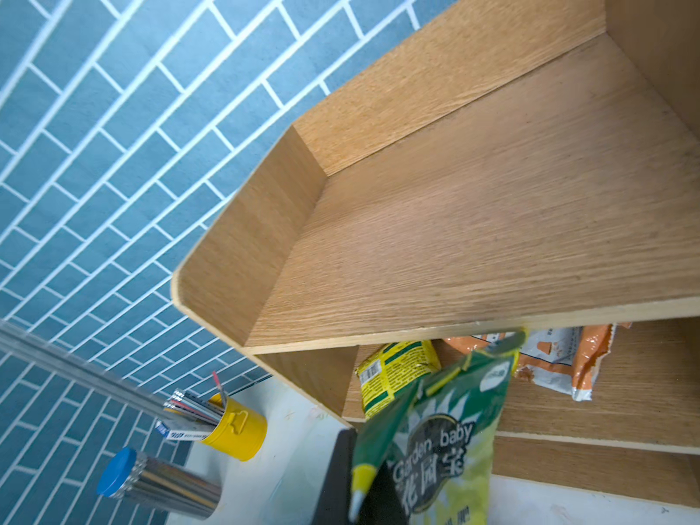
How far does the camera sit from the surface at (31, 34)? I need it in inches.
I'd estimate 13.7 inches.
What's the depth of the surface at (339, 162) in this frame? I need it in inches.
15.7 inches.
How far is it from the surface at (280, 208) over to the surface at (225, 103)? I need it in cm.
I'd say 18.0 centimetres.
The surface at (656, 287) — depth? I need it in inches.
About 4.7 inches from the camera.
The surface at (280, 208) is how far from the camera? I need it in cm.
33.4 centimetres from the camera.
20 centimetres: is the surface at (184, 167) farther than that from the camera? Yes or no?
yes
